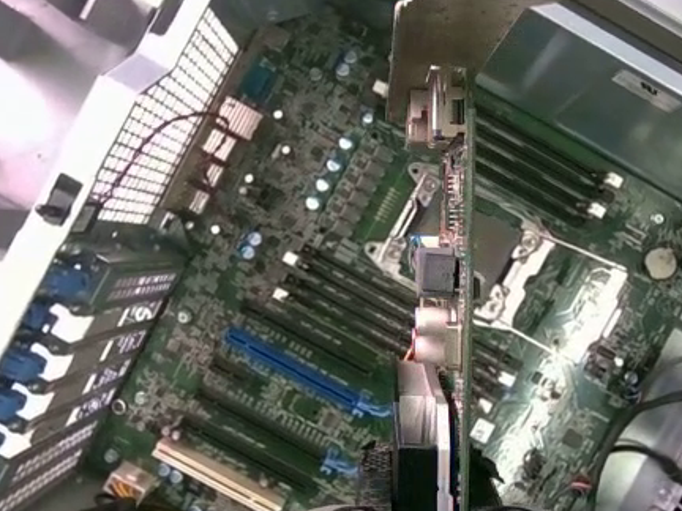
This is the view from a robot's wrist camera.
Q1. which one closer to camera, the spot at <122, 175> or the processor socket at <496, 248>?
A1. The spot at <122, 175>.

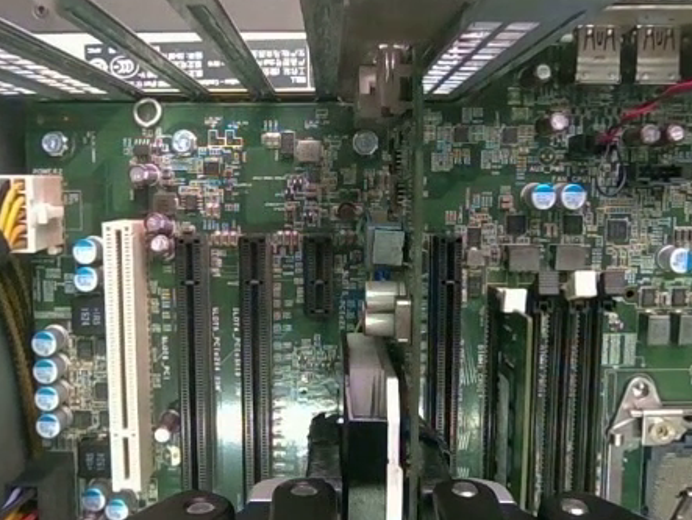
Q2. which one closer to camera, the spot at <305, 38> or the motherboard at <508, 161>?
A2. The spot at <305, 38>.

